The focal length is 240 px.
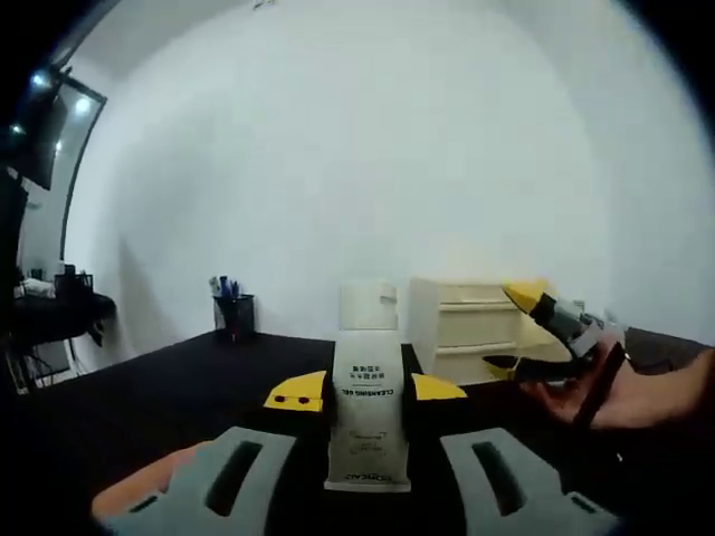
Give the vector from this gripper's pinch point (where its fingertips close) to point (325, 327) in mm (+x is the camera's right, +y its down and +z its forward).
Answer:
(-79, 82, 389)

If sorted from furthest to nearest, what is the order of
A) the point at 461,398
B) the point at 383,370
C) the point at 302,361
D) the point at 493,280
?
the point at 493,280 → the point at 302,361 → the point at 383,370 → the point at 461,398

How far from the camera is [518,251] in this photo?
48.1 centimetres

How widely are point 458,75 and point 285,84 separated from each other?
1.687ft

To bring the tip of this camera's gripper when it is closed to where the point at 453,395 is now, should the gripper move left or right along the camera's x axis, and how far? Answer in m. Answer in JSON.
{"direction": "right", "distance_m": 0.039}

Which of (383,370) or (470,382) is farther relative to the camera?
(470,382)

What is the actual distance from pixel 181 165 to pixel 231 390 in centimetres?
70.2

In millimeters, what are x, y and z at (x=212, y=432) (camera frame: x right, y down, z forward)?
(-144, 158, 151)

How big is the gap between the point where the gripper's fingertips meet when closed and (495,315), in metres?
0.245

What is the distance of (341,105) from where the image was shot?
505 millimetres

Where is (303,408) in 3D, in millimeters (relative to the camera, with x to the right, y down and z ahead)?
(-22, 52, 75)

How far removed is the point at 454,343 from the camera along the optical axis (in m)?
0.290

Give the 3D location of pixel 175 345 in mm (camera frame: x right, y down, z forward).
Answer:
(-368, 152, 341)

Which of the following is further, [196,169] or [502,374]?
[196,169]

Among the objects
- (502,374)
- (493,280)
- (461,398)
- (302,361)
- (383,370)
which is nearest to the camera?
(461,398)

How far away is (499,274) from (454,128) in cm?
37.3

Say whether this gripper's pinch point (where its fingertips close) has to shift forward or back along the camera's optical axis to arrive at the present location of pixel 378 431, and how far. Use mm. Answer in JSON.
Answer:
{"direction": "back", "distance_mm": 36}

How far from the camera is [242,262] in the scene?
1.714ft

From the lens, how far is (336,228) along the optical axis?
1.664 feet

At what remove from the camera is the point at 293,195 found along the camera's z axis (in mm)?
513

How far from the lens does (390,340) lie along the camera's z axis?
0.370 feet

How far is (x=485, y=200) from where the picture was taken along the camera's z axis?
48.4cm

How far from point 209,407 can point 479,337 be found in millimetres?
353

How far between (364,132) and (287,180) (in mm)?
218

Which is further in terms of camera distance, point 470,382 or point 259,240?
point 259,240

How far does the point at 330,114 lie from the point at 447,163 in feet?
1.041

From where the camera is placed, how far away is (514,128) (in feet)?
1.542
